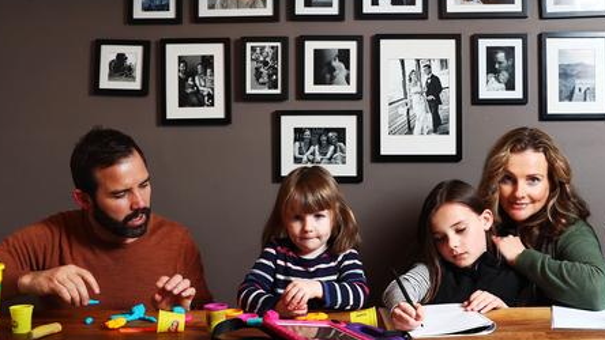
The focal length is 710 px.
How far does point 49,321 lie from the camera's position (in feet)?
5.67

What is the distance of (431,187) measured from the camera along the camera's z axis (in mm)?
2638

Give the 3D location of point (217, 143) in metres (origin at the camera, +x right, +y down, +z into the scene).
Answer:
(-0.32, -0.10, 2.74)

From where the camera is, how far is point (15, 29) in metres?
2.83

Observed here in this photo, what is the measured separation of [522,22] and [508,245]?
95 centimetres

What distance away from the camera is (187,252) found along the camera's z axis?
2348mm

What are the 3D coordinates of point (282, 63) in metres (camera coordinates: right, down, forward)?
(-0.07, -0.40, 2.67)

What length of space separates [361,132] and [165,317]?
1.24 metres

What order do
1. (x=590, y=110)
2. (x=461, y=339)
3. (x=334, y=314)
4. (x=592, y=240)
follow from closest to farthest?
(x=461, y=339) < (x=334, y=314) < (x=592, y=240) < (x=590, y=110)

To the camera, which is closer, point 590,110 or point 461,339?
point 461,339

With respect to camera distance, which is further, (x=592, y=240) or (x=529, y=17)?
(x=529, y=17)

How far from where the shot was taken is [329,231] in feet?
6.89

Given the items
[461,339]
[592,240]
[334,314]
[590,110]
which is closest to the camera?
[461,339]

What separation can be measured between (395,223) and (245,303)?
86cm

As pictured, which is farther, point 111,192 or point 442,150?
point 442,150

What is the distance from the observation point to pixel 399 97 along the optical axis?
2.64m

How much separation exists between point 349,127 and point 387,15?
0.44 meters

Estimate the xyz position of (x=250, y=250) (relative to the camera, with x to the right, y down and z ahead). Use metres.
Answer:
(-0.20, 0.31, 2.75)

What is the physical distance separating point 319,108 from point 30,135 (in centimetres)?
112

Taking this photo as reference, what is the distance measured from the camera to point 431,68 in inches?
103

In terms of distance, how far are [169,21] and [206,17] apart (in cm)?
14

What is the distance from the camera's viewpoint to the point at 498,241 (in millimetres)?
2110

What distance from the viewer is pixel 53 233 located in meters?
2.27
